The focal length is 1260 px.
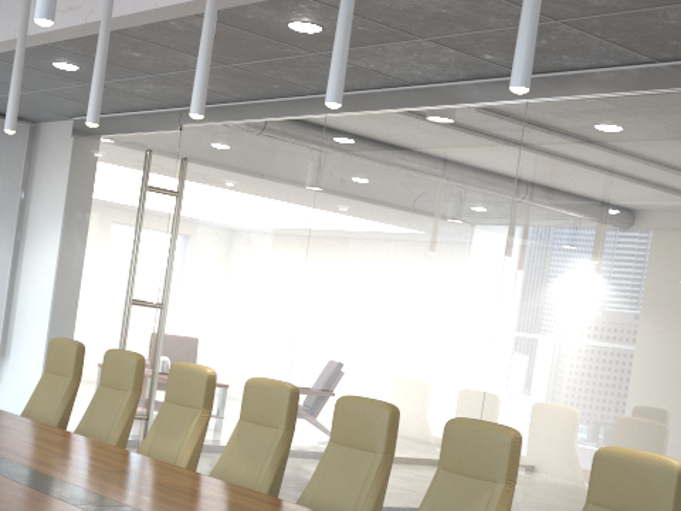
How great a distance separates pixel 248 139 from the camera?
10.5m

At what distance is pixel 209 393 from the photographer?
7437 mm

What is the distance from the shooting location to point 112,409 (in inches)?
318

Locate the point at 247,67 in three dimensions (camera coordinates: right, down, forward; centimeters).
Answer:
(-67, -134, 913)

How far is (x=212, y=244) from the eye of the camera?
10663mm

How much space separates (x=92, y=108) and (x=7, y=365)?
721cm

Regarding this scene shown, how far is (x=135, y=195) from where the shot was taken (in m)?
11.7

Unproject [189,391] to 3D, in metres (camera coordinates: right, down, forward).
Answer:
(-0.91, 0.82, 7.51)

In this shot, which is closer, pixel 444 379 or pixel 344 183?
pixel 444 379

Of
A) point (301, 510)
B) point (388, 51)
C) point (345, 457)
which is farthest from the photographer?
point (388, 51)

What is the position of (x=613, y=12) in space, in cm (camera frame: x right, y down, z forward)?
(137, -121, 657)

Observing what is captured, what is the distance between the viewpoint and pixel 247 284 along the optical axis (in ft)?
33.5

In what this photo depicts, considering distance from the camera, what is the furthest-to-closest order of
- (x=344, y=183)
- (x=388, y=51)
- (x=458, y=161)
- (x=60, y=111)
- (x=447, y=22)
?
(x=60, y=111), (x=344, y=183), (x=458, y=161), (x=388, y=51), (x=447, y=22)

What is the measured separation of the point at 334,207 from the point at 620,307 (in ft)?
9.04

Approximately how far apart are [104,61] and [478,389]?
3201 millimetres

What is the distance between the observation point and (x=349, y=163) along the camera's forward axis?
31.1 feet

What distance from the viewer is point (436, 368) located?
8481 millimetres

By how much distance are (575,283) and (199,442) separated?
8.07 ft

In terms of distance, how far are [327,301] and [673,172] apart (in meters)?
3.00

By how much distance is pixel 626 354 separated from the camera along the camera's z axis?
7367mm

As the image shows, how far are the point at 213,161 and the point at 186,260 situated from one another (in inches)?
35.0

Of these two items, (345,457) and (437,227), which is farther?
(437,227)

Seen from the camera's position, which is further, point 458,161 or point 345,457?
point 458,161
